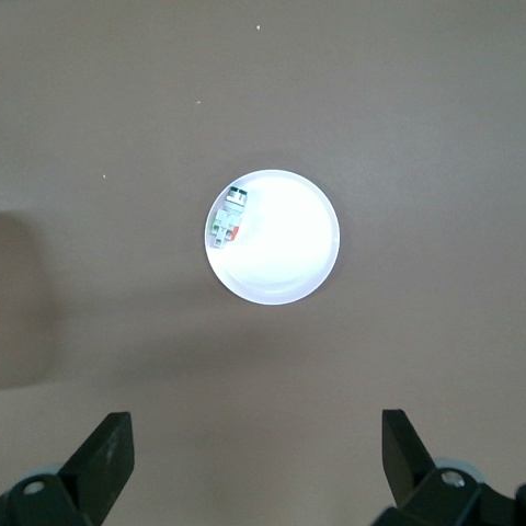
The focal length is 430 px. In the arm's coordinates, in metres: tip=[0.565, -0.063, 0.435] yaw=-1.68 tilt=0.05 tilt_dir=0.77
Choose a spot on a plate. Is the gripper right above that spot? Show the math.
Plate: pixel (281, 254)
Spot straight below the gripper: (286, 280)
Offset right in the picture ≈ -0.008 m
Offset up in the picture ≈ 0.036 m
Picture right, in the arm's axes = (cos(yaw), sin(yaw)) = (cos(-1.68), sin(-1.68)) = (-0.109, -0.994)
Picture up, in the arm's axes = (-sin(yaw), cos(yaw)) = (0.994, -0.109)
Move = offset right × picture right + offset up × picture up = -0.008 × (-0.109, -0.994) + 0.036 × (0.994, -0.109) = (0.037, 0.004) m
Goal = tip + move = (0.565, -0.063) + (0.037, 0.004) = (0.602, -0.059) m
Distance to move = √(0.037² + 0.004²) = 0.037 m
Lined up (within 0.02 m)? 0.037 ≥ 0.02, so no
